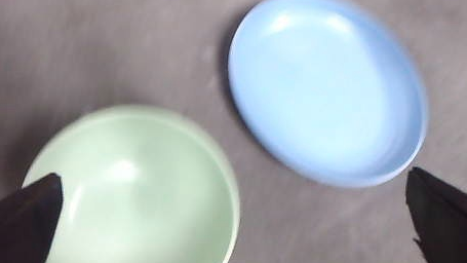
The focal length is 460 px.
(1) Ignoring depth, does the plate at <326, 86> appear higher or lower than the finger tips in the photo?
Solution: higher
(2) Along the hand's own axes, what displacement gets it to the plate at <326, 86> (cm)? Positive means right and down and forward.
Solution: (+9, +10, +31)
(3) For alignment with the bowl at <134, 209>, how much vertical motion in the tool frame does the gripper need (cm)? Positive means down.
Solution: +14
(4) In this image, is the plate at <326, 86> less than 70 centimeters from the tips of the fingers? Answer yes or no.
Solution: yes
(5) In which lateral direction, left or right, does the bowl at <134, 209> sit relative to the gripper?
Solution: left
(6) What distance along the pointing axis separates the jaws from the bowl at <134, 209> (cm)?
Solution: 18
